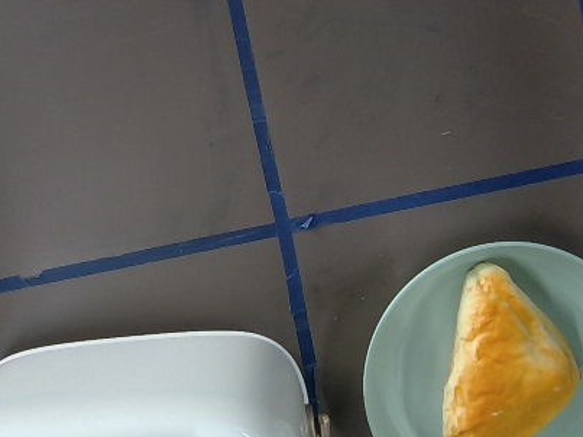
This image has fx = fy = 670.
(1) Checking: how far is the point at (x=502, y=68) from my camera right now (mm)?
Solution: I'd estimate 460 millimeters.
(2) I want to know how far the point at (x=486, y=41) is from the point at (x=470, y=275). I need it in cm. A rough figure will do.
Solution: 16 centimeters or so.
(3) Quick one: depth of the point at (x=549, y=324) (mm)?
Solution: Looks like 451 millimeters.
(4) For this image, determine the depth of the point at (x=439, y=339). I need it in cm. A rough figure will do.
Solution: The camera is 48 centimeters from the point at (x=439, y=339).
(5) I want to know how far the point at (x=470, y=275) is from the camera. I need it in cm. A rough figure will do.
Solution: It's 46 centimeters away.
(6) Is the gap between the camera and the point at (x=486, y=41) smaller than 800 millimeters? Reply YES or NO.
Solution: YES
